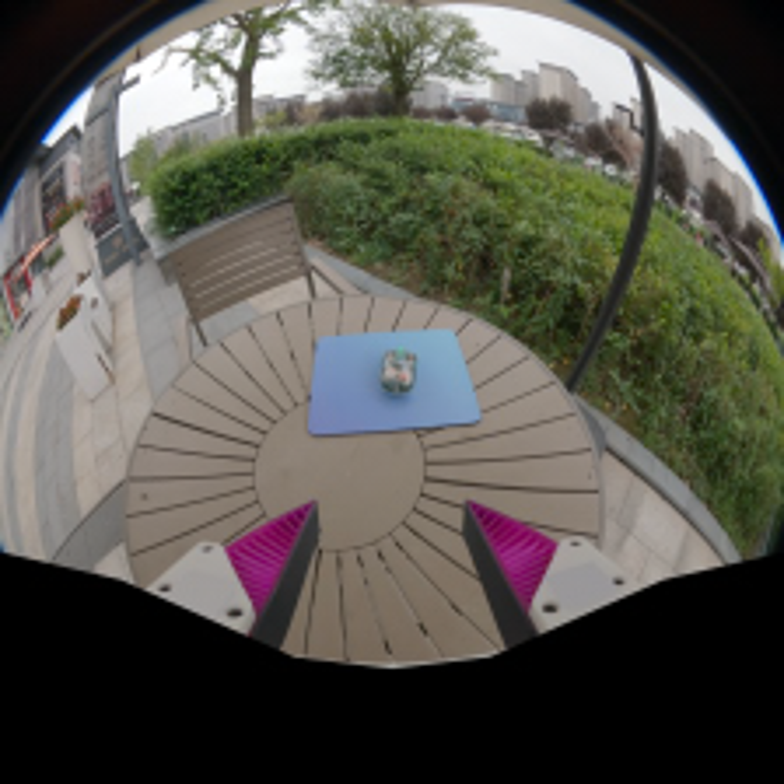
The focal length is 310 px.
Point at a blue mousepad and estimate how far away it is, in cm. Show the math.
Location: (348, 393)
Edge pixels: (314, 386), (467, 377)
Size in the image = √((467 - 314)² + (386 - 377)²) = 153 px
Actual size ≈ 25.8 cm
Distance = focal length · actual size / size in the image = 310 · 25.8 / 153 = 52.3 cm
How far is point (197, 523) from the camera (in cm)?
34.6
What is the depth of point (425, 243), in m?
1.86
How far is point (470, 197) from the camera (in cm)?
158.2
